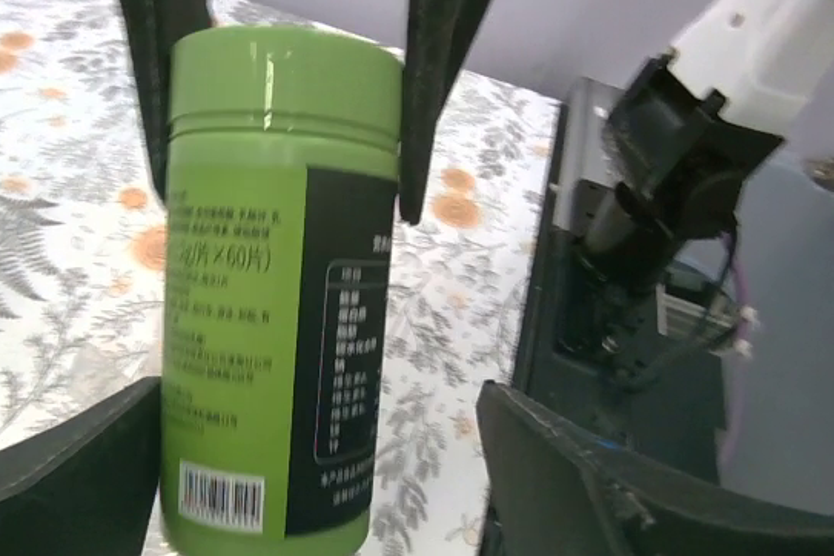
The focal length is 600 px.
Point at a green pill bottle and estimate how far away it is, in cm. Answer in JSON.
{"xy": [286, 112], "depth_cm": 10.7}
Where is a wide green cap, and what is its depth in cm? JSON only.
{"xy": [286, 79], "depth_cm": 10.6}
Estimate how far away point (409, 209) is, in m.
0.136
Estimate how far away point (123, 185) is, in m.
0.428
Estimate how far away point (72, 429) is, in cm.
10.7
